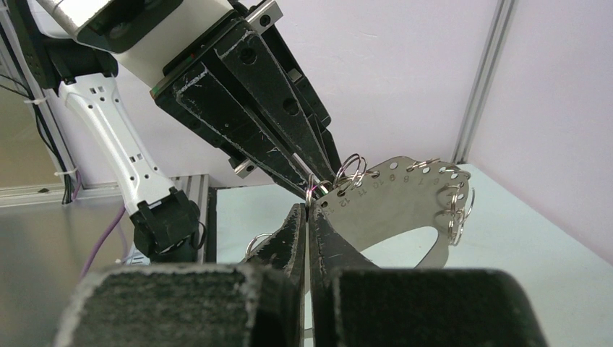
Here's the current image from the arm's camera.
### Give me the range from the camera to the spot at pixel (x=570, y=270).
55.1 cm

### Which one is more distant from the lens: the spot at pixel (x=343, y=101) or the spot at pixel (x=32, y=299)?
The spot at pixel (x=343, y=101)

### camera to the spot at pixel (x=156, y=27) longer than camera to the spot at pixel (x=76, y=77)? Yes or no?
No

